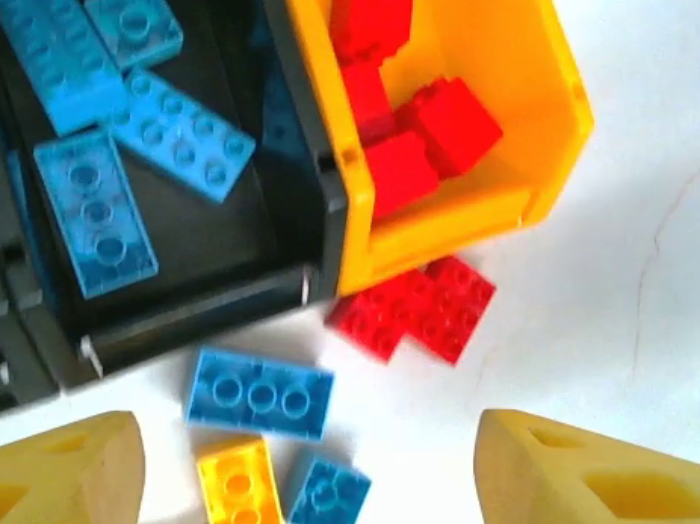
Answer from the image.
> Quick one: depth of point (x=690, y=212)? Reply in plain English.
I'd say 0.390 metres.
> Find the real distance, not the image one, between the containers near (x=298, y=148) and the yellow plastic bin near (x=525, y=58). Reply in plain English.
Close to 0.123 metres.
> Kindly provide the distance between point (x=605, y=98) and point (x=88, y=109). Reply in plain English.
The distance is about 0.297 metres.
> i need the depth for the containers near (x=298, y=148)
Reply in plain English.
Close to 0.228 metres.
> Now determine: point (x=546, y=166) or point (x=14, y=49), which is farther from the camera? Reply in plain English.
point (x=546, y=166)
